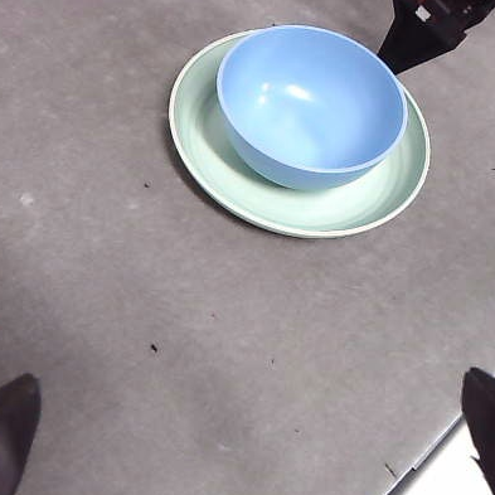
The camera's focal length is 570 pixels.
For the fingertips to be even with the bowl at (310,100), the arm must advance 37cm.
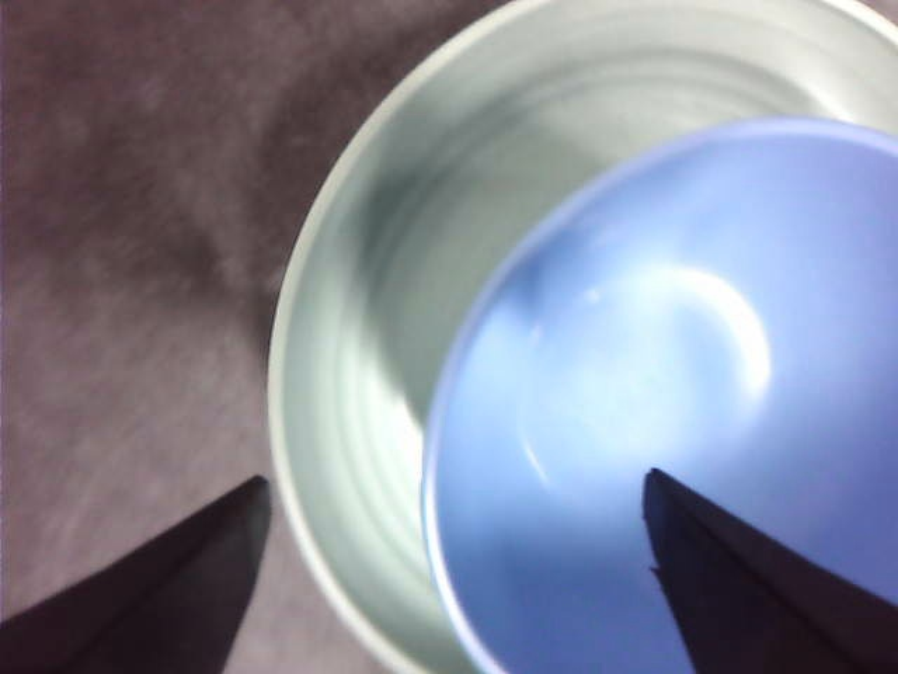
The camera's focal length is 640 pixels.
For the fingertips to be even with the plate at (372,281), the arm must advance 5cm.
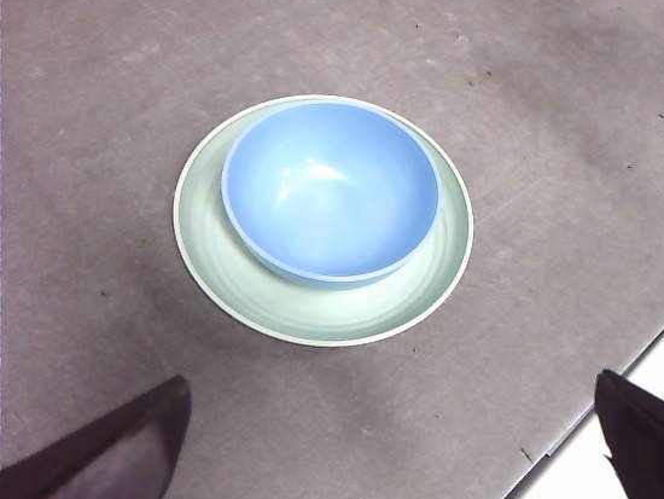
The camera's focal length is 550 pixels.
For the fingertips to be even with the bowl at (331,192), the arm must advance 28cm.
